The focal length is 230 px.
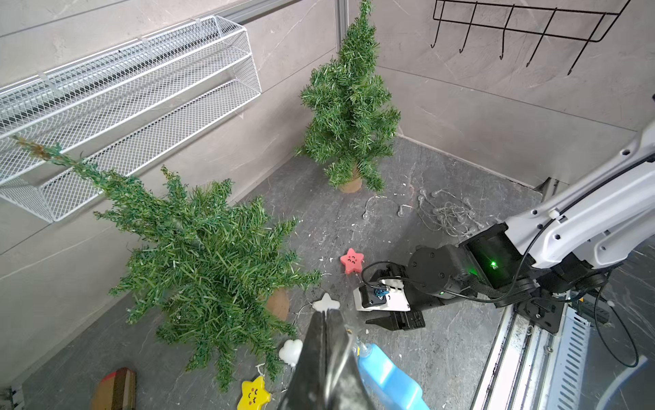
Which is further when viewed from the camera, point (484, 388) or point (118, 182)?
point (484, 388)

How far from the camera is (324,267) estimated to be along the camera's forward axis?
568 millimetres

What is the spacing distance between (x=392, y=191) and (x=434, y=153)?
0.713 feet

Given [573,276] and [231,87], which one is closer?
[573,276]

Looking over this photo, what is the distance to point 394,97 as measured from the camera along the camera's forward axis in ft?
2.734

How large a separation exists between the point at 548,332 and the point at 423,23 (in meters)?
0.739

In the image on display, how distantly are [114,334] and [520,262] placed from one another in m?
0.792

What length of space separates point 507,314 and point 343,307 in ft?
1.099

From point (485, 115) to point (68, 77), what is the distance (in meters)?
0.942

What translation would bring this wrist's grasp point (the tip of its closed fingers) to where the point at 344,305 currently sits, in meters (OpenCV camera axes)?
(0.038, 0.178, 0.414)

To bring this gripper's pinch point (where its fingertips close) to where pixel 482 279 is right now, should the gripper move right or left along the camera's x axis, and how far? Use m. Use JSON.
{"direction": "right", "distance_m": 0.206}

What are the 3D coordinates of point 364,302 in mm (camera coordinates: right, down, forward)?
(58, 152, 351)

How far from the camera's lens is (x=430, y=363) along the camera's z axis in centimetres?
43.3

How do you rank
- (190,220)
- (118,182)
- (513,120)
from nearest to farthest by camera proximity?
(118,182) < (190,220) < (513,120)

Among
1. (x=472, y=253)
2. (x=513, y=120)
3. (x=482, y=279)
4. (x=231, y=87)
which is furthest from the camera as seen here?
(x=513, y=120)

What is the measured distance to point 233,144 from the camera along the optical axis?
2.207ft

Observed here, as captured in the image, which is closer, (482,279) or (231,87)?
(482,279)

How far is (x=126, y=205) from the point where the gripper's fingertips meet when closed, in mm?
227

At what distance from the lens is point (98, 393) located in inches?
16.73

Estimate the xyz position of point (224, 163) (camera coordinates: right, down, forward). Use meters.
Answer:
(-0.303, -0.090, 0.679)

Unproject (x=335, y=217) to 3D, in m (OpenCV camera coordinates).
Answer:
(0.025, 0.056, 0.654)

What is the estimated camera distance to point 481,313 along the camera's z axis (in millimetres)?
475

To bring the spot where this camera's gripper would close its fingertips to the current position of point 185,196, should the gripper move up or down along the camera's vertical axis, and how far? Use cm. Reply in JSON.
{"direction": "up", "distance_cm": 4.9}

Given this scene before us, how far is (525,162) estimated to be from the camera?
0.683m

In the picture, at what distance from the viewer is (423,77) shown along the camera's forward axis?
728 millimetres

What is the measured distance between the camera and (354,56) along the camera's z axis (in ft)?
1.495

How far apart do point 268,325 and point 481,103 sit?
762 millimetres
